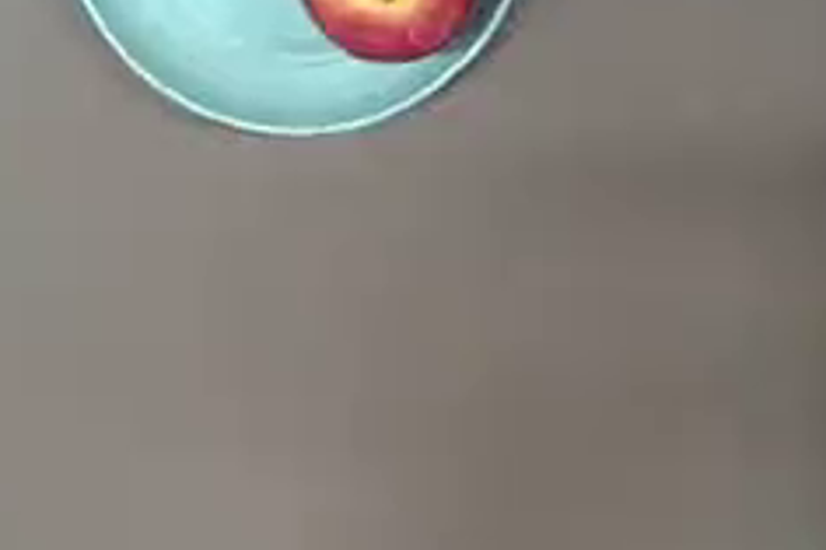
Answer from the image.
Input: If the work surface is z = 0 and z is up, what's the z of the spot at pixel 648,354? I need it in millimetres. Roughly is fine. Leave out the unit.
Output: 0
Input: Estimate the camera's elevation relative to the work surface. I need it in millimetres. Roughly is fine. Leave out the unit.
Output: 597
